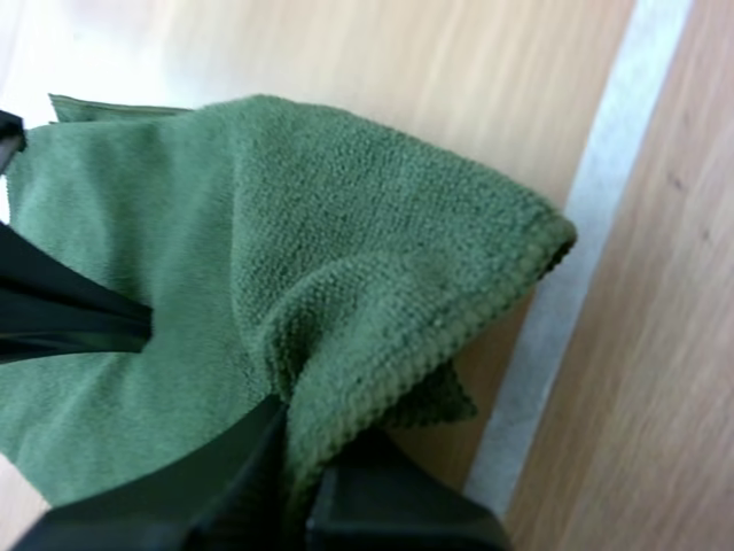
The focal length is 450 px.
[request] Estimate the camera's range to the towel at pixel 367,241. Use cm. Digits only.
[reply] 11.3
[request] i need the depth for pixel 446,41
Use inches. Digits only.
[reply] 6.3
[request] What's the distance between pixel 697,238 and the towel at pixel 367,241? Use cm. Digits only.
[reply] 8.4
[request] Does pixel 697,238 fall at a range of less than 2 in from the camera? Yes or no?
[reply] No.
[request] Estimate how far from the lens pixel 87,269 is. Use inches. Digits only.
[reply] 7.5
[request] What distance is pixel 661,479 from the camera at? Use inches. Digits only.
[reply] 4.3
